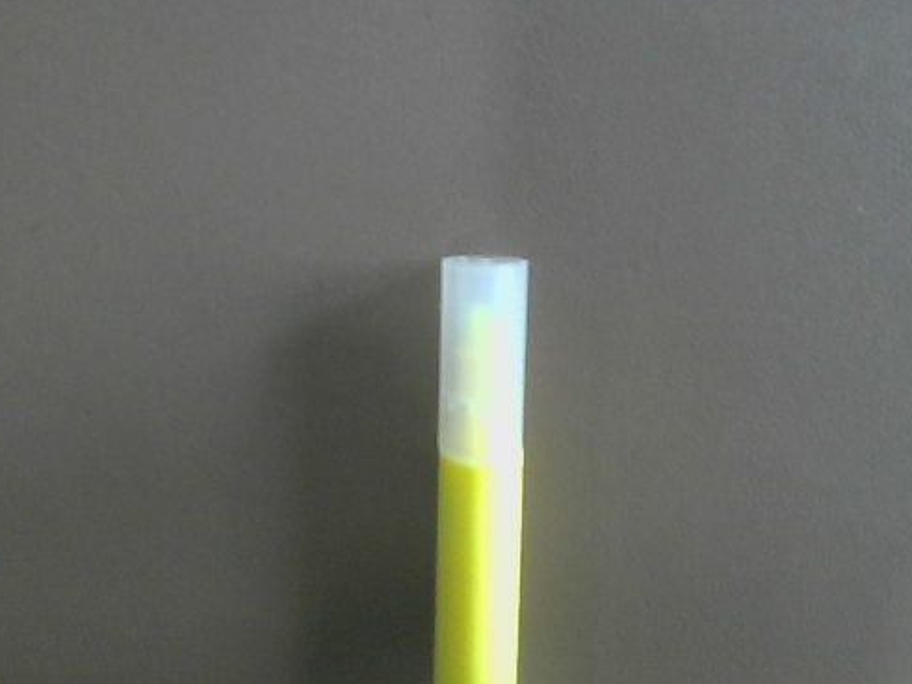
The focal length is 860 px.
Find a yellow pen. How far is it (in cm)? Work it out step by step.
Location: (483, 289)
Endpoints: (439, 485), (521, 486)
Apparent size = sqrt((521 - 439)^2 + (486 - 485)^2) = 82 px
True size: about 1.5 cm
Distance from the camera = focal length * true size / apparent size = 860 * 1.5 / 82 = 15.7 cm
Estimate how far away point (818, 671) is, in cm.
17.2
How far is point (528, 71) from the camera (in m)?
0.158
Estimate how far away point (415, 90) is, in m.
0.157
